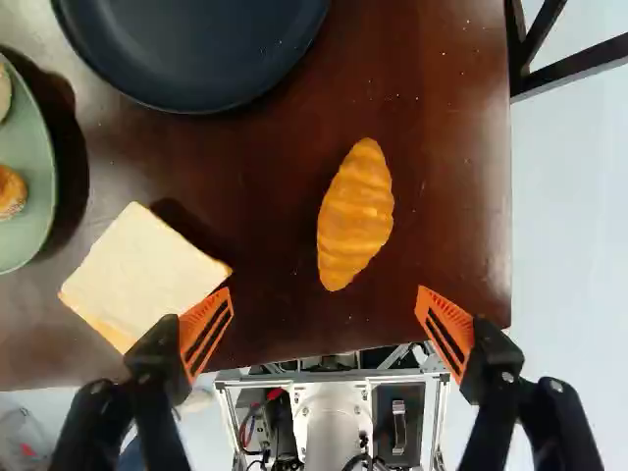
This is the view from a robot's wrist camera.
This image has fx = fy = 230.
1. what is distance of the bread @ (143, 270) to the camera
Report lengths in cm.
22.5 centimetres.
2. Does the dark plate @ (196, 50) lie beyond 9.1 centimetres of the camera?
Yes
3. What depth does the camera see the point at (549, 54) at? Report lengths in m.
Roughly 0.773 metres from the viewpoint.
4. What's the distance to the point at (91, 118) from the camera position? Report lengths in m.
Roughly 0.223 metres.
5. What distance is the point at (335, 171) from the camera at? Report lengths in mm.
228 millimetres or so.
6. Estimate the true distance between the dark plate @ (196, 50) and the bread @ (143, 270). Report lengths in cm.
I get 20.7 centimetres.
